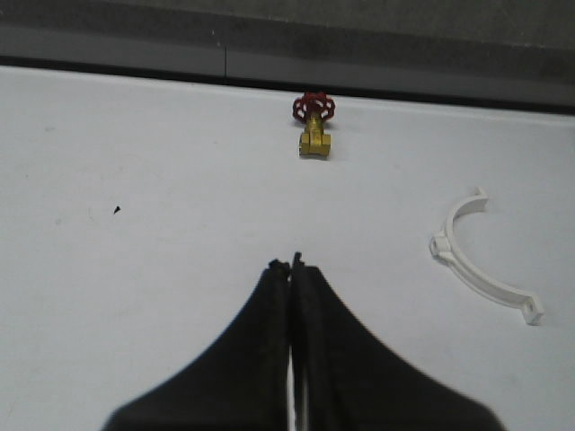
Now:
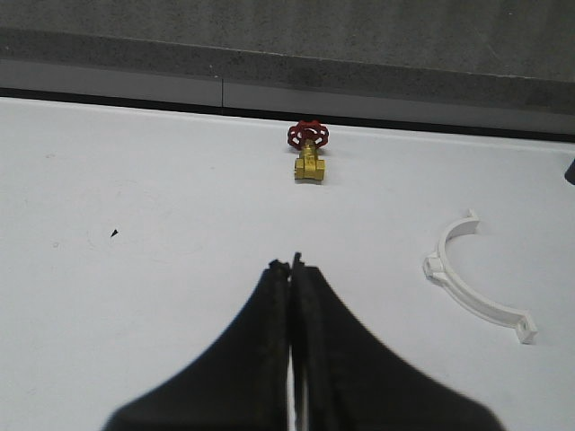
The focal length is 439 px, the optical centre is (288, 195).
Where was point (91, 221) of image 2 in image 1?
[92, 197]
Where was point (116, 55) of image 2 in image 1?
[114, 21]
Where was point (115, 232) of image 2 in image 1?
[117, 208]
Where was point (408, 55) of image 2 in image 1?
[420, 22]
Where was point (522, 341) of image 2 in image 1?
[528, 322]
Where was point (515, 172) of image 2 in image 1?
[526, 147]
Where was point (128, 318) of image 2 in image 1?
[132, 297]
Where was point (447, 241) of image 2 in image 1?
[455, 220]
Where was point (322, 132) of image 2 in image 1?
[329, 105]
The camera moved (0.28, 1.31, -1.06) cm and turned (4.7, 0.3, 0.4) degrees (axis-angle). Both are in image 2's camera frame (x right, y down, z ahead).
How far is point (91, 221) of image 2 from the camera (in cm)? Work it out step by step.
Same point in image 1: (92, 197)
Lens distortion: small
Corrected for the turn = (92, 197) rotated by (-4.7, -0.3, -0.4) degrees = (89, 235)
Parallax in y = 235 - 221 = 14 px
Pixels from centre = 235 - 195 = 40 px
Depth = (focal length · move down - pixels from centre · move ahead) / parallax = (439 · 1.31 - 40 · (-1.06)) / 14 = (575.09 - (-42.4)) / 14 = 617.49 / 14 = 44.1 cm
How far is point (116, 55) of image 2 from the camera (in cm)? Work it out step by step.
Same point in image 1: (114, 21)
Lens distortion: small
Corrected for the turn = (114, 21) rotated by (-4.7, -0.3, -0.4) degrees = (115, 62)
Parallax in y = 62 - 55 = 7 px, too small to triangulate
Depth ≈ 55.4 cm
